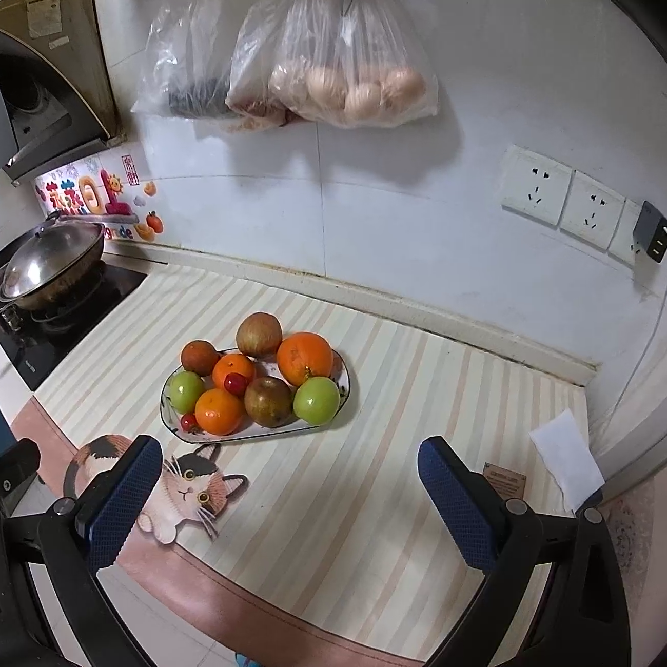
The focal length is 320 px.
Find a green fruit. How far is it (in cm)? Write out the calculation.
Location: (317, 397)
Edge pixels: (305, 420), (330, 379)
Size in the image = √((330 - 305)² + (420 - 379)²) = 48 px
True size ≈ 5.8 cm
Distance from the camera = focal length × true size / size in the image = 320 × 5.8 / 48 = 38.7 cm
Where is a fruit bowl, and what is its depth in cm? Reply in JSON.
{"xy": [266, 367], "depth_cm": 49.2}
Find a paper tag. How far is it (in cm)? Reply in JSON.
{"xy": [509, 483], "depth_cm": 32.6}
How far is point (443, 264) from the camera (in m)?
0.433
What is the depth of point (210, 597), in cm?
27.7
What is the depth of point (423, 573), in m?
0.274
